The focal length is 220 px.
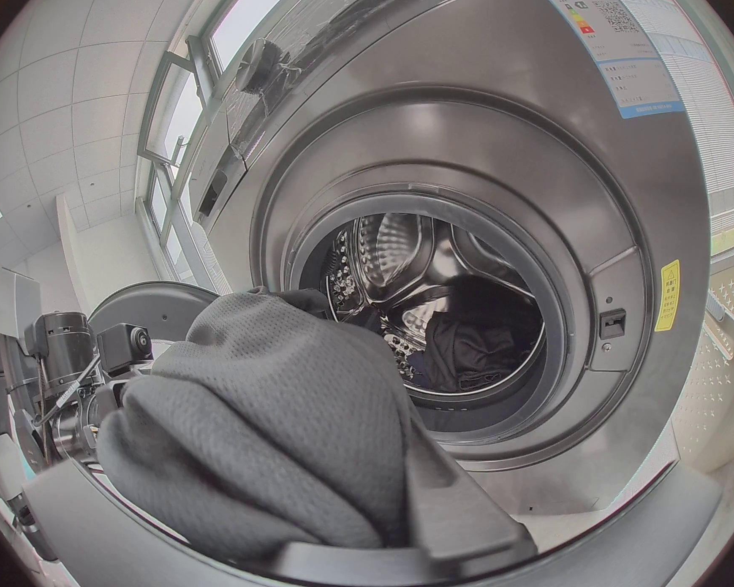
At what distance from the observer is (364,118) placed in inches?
5.42

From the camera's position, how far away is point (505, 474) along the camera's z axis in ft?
0.74

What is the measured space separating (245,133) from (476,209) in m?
0.24

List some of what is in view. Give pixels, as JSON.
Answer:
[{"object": "cloth", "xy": [275, 423]}]

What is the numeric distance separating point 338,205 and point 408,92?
105 millimetres

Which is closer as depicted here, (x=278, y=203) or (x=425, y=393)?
(x=278, y=203)

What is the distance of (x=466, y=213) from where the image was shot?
0.450ft

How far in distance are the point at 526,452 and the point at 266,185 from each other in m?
0.45

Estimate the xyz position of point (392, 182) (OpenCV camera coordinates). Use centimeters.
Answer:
(1.9, -8.5, 15.6)

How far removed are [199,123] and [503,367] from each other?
2232 millimetres

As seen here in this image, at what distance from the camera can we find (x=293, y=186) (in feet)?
0.66

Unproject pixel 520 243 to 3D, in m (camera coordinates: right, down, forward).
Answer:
(0.104, -0.034, 0.128)

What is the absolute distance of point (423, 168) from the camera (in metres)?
0.14

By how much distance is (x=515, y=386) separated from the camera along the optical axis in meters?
0.23

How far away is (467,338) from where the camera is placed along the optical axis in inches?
12.46

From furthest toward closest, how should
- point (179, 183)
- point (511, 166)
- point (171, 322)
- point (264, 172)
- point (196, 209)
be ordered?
point (179, 183)
point (196, 209)
point (171, 322)
point (264, 172)
point (511, 166)

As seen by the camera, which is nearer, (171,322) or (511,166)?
(511,166)

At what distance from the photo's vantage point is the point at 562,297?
0.413ft
